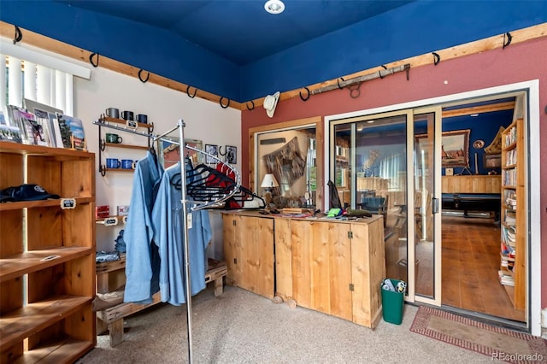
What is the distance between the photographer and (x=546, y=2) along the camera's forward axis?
203cm

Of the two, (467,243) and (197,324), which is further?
(467,243)

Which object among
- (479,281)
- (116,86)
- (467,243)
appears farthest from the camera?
(467,243)

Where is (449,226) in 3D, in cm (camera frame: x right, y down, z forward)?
(473, 118, 659)

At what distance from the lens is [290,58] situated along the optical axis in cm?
349

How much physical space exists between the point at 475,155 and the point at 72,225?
947 centimetres

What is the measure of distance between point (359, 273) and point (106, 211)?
248 centimetres

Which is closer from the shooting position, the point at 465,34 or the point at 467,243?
the point at 465,34

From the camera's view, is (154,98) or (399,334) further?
(154,98)

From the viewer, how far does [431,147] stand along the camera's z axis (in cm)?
262

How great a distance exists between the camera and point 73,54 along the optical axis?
2.24 metres

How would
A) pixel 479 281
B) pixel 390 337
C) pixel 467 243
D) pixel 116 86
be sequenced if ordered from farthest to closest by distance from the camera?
1. pixel 467 243
2. pixel 479 281
3. pixel 116 86
4. pixel 390 337

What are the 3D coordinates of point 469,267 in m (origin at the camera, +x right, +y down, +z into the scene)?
(2.86, 1.24, 3.59)

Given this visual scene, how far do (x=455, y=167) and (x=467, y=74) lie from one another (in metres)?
6.71

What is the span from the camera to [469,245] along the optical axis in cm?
469

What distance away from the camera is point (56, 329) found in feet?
6.57

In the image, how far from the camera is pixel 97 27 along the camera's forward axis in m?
2.44

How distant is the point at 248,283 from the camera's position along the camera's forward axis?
2998mm

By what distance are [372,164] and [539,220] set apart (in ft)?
4.83

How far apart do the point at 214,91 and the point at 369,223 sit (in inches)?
110

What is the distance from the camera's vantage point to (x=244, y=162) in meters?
4.02

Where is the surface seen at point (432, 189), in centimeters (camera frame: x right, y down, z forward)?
(169, 8, 260)

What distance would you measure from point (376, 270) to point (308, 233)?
0.72 meters
